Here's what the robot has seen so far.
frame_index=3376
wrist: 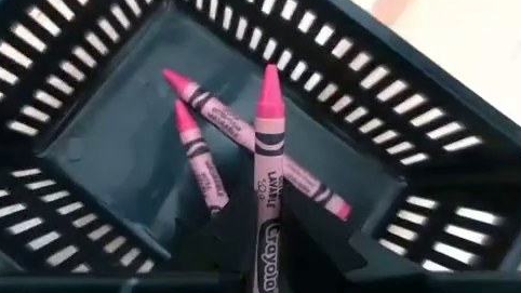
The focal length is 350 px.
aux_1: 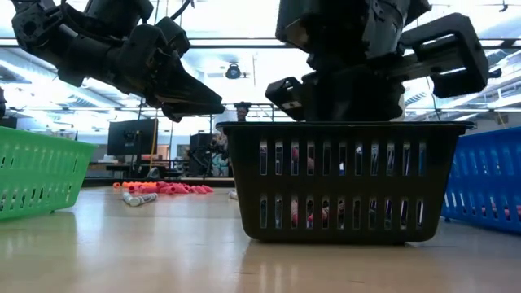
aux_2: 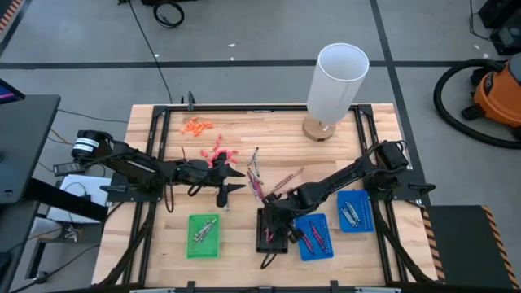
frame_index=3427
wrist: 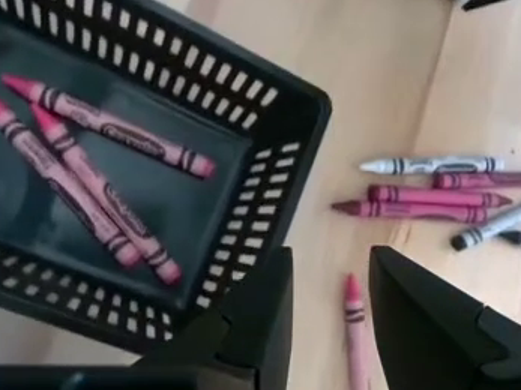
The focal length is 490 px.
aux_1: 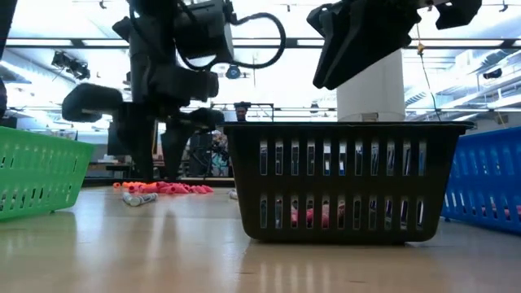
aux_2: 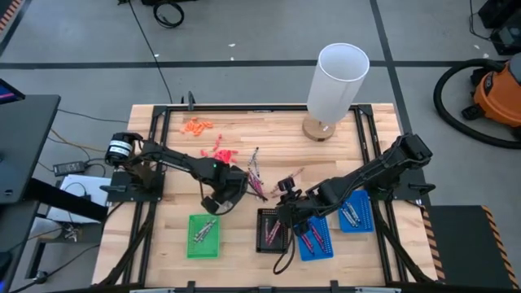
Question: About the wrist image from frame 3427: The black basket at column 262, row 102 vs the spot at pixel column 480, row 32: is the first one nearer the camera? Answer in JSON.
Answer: {"estimate": true}

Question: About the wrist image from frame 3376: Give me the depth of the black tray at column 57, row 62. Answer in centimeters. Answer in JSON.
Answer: {"estimate_cm": 12}

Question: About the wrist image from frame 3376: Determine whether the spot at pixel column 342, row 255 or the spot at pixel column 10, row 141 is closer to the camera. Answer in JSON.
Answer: {"estimate": "spot at pixel column 342, row 255"}

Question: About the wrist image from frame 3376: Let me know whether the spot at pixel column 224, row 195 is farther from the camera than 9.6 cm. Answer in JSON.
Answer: {"estimate": true}

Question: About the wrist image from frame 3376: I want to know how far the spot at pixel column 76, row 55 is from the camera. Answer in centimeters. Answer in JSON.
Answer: {"estimate_cm": 12}

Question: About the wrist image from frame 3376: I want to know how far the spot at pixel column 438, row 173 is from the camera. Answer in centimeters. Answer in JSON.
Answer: {"estimate_cm": 13}

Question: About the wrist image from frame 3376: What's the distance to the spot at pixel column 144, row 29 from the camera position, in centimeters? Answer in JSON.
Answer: {"estimate_cm": 14}

